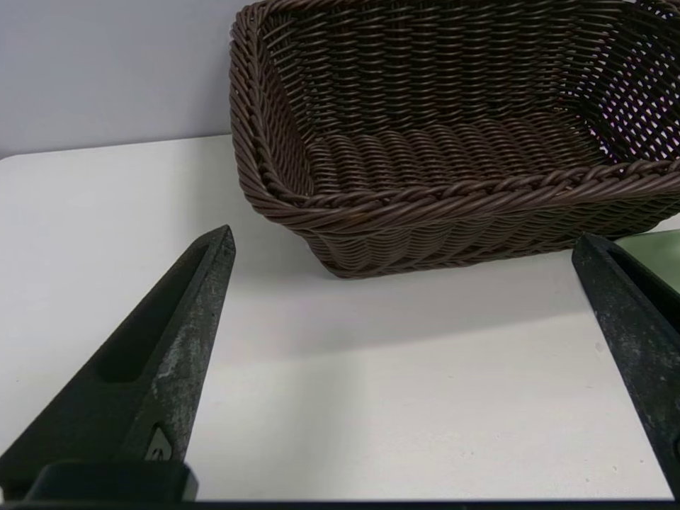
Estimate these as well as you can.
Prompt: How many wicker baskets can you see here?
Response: There is one wicker basket.

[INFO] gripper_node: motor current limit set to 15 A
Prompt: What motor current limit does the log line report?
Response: 15 A

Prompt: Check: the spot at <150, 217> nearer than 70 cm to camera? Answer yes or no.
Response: yes

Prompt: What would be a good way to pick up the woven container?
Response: Grip it gently but firmly by its thick braided rim and lift it while keeping it level.

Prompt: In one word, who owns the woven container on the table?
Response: Unknown

